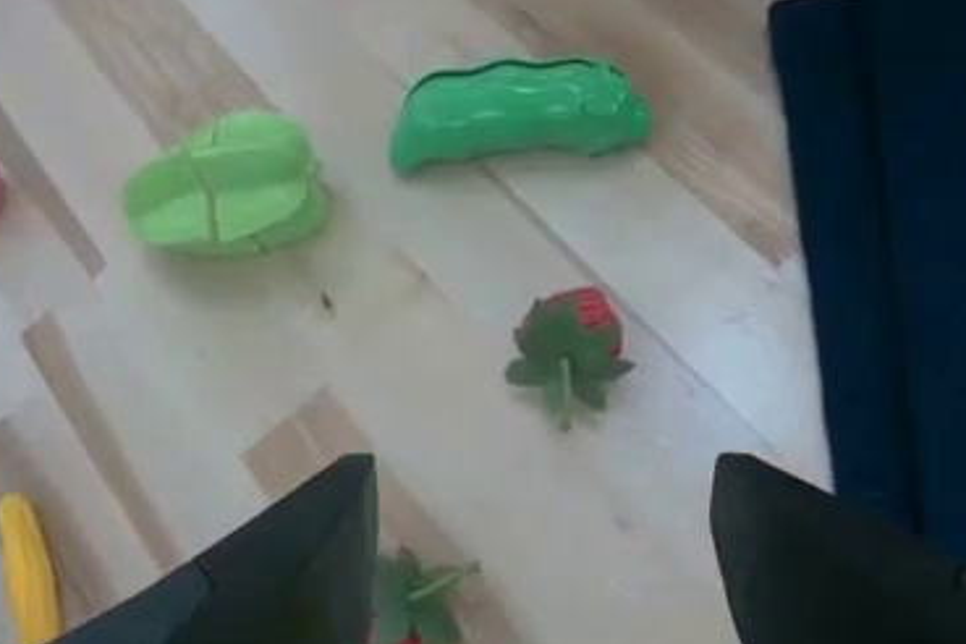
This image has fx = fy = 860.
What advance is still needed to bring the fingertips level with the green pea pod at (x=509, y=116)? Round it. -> Approx. 21 centimeters.
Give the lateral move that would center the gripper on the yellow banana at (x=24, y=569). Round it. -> Maybe 16 centimeters left.
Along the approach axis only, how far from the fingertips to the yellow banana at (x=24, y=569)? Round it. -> 14 centimeters or so.
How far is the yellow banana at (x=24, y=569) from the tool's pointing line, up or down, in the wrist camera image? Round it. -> Approximately 12 centimeters down.
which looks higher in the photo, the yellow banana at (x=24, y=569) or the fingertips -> In the photo, the fingertips appear higher than the yellow banana at (x=24, y=569).
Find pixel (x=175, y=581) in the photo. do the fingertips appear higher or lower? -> In the photo, the fingertips appear higher than pixel (x=175, y=581).
